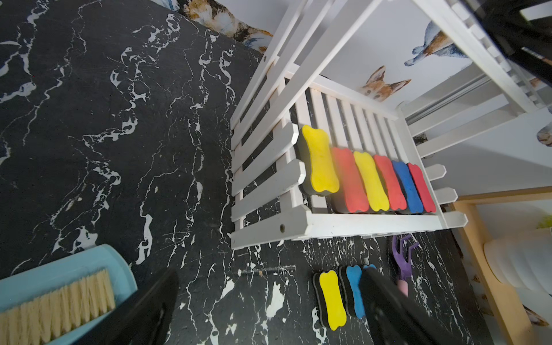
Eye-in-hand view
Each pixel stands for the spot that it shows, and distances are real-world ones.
How far is point (458, 289) located from point (47, 55)?
934 mm
Which is nearer to us in this shot, point (92, 195) or point (458, 289)?
Point (92, 195)
Pick the nearer of point (156, 44) and point (127, 113).
Point (127, 113)
What's the depth to point (335, 266)?
347 mm
Estimate the camera's range to point (47, 55).
249 mm
Could you work out the distance between point (127, 113) and point (92, 195)?
113 mm
